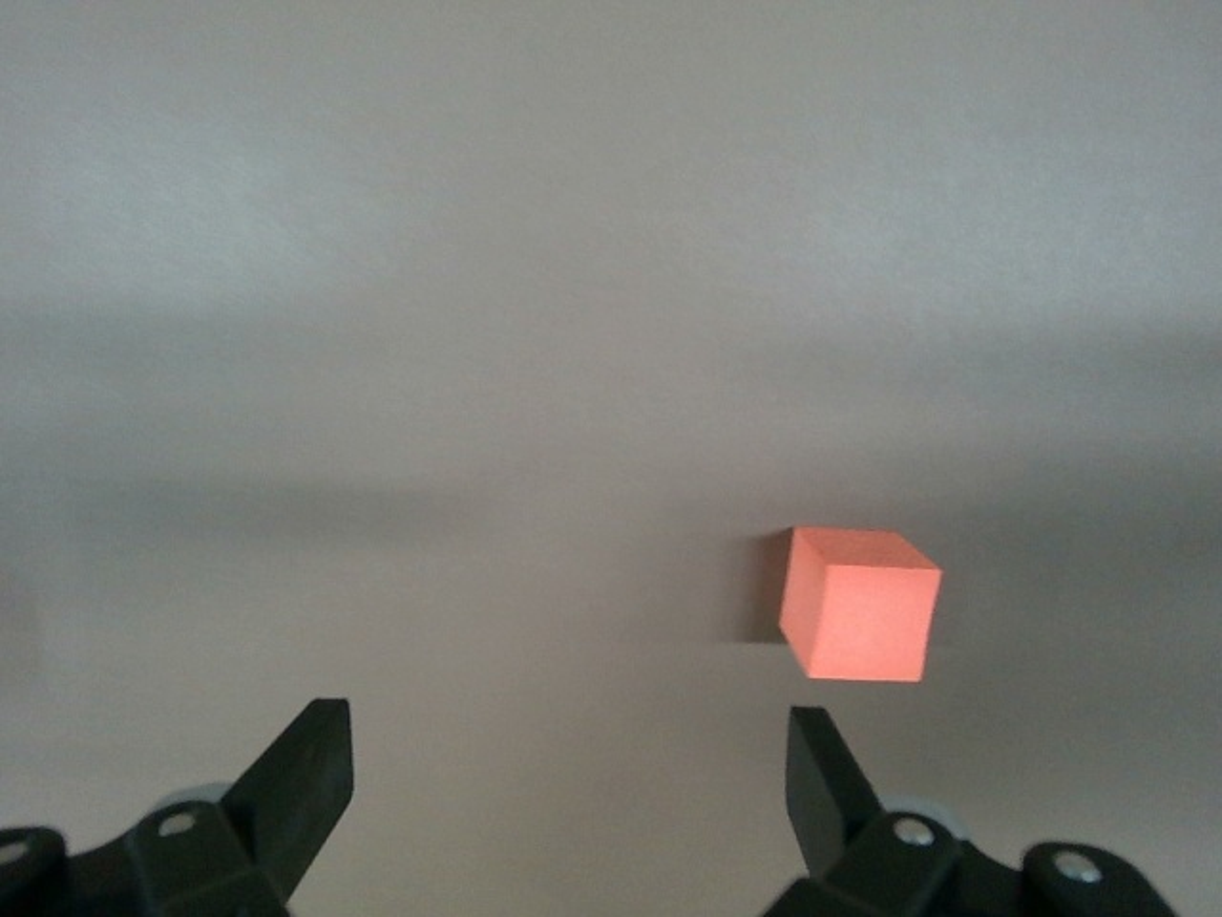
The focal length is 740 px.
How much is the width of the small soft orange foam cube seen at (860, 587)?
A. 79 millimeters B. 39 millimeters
A
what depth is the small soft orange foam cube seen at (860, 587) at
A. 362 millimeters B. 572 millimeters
A
